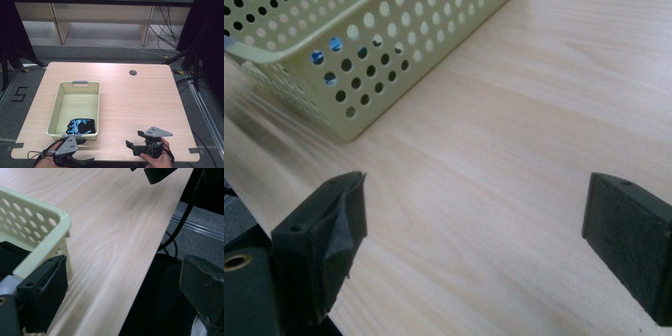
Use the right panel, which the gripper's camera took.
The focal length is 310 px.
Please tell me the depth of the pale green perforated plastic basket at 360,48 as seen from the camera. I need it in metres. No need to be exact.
0.21 metres
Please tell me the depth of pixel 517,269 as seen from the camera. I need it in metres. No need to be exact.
0.15 metres
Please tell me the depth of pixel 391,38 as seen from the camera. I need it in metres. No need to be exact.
0.22 metres
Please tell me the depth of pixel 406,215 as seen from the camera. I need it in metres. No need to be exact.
0.19 metres
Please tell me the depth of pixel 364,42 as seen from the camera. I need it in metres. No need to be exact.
0.21 metres
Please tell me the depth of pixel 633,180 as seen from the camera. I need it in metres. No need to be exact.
0.17 metres
